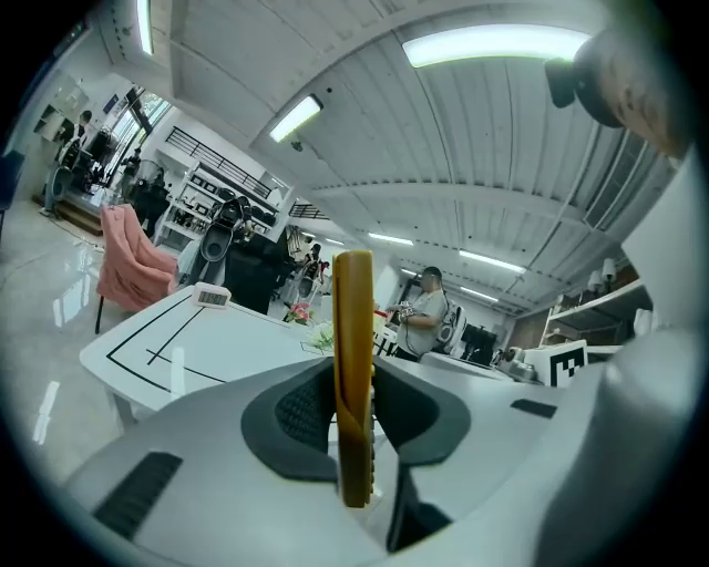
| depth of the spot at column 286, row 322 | 31.1 in |
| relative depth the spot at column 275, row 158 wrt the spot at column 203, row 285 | 99.4 in |
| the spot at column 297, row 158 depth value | 111.0 in |
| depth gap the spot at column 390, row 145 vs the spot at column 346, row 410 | 68.0 in |
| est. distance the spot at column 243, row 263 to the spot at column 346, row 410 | 52.3 in |
